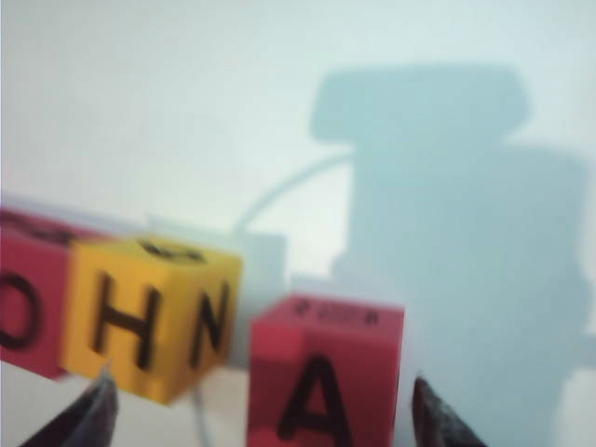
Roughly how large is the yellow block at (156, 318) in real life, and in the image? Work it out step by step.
Real size ~ 6.8 cm
Endpoints: (66, 303), (231, 332)
Apparent size = sqrt((231 - 66)**2 + (332 - 303)**2) = 168 px
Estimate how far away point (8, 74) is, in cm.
22.3
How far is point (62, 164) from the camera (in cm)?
21.9
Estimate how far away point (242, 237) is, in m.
0.20
